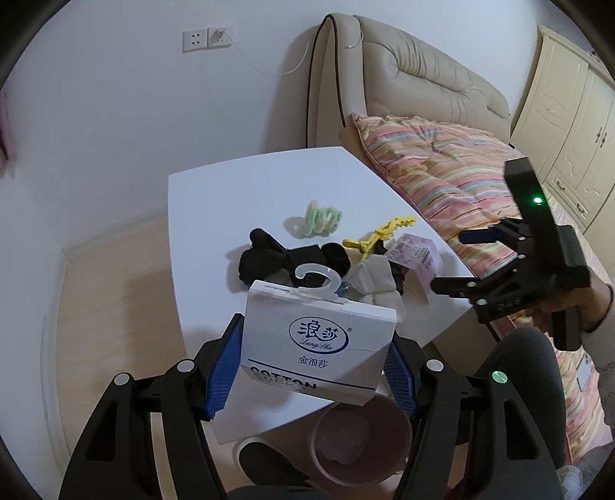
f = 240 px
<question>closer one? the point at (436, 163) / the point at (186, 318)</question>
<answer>point at (186, 318)</answer>
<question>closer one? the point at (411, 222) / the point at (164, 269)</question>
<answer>point at (411, 222)</answer>
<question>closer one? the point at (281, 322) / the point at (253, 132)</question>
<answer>point at (281, 322)</answer>
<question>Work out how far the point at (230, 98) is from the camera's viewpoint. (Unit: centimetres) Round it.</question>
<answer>69</answer>
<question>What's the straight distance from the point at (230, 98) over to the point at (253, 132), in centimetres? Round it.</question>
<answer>18</answer>
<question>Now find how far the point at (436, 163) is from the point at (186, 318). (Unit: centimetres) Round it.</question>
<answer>69</answer>
